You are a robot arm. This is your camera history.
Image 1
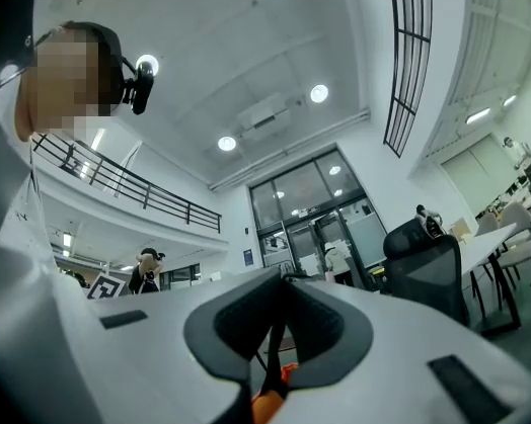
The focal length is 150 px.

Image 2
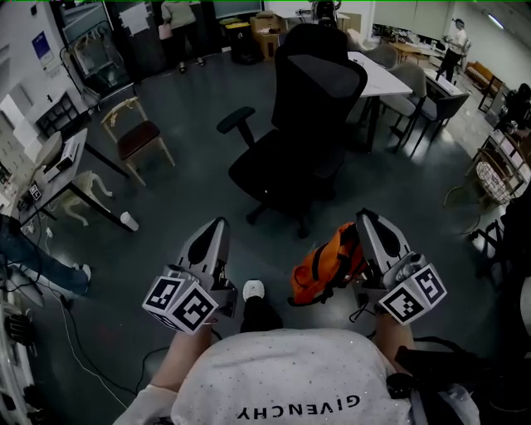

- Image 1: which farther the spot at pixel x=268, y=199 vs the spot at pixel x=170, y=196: the spot at pixel x=268, y=199
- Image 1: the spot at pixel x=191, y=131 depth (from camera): 15 feet
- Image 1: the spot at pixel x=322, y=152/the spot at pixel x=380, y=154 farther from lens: the spot at pixel x=322, y=152
